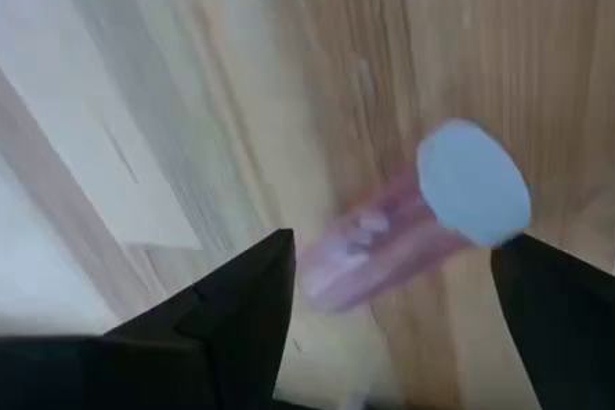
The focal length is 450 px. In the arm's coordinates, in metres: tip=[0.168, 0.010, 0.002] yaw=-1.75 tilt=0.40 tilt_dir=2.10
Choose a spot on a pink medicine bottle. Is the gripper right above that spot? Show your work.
Pink medicine bottle: pixel (409, 229)
Spot straight below the gripper: (404, 216)
Error right in the image ≈ 0.001 m
Error up in the image ≈ -0.004 m
Image right, in the arm's axes = (cos(yaw), sin(yaw)) = (cos(-1.75), sin(-1.75)) = (-0.178, -0.984)
Image up, in the arm's axes = (-sin(yaw), cos(yaw)) = (0.984, -0.178)
Move = error right × image right + error up × image up = 0.001 × (-0.178, -0.984) + (-0.004) × (0.984, -0.178) = (-0.004, 0.000) m
Target = tip + move = (0.168, 0.010) + (-0.004, 0.000) = (0.164, 0.010) m
Distance to move = √((-0.004)² + 0.000²) = 0.004 m
Lined up (within 0.02 m)? 0.004 < 0.02, so yes
